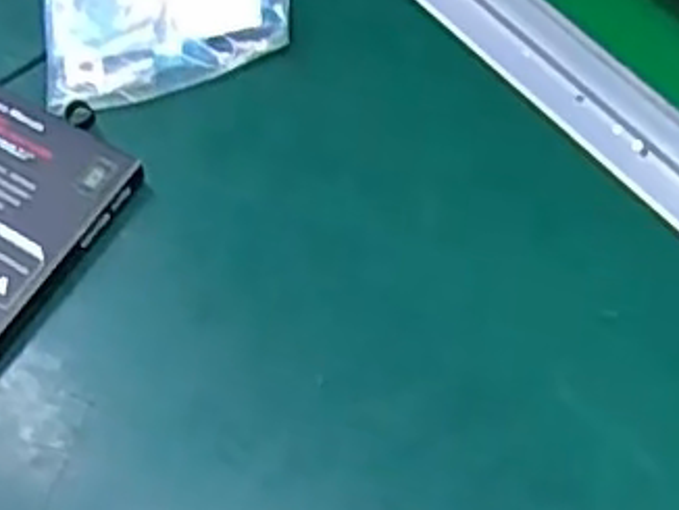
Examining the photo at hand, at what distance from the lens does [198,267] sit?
0.49 meters

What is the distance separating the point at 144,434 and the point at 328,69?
182 mm

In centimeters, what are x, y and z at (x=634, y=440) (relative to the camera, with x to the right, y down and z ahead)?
(11.0, 7.0, 46.6)

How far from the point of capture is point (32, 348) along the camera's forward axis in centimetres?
46.6

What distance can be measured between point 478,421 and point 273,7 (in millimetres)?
200

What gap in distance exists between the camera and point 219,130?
0.52m

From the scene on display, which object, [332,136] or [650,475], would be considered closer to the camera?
[650,475]

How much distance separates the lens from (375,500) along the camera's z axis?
450 mm

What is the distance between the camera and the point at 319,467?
45.5cm

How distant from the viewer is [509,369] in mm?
478

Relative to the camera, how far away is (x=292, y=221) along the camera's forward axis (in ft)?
1.66

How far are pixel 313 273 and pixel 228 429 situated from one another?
7.5 centimetres

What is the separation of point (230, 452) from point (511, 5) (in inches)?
9.76

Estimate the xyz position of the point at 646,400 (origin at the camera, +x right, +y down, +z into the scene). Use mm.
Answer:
(117, 56, 474)

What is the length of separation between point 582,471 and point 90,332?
193 mm

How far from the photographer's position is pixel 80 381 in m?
0.46

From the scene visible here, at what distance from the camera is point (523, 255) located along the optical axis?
0.51 m

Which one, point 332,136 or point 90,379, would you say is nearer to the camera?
point 90,379

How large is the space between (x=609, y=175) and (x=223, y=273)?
166 mm

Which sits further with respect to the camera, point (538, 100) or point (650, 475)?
point (538, 100)

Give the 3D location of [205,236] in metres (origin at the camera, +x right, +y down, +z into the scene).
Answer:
(-0.054, -0.008, 0.501)
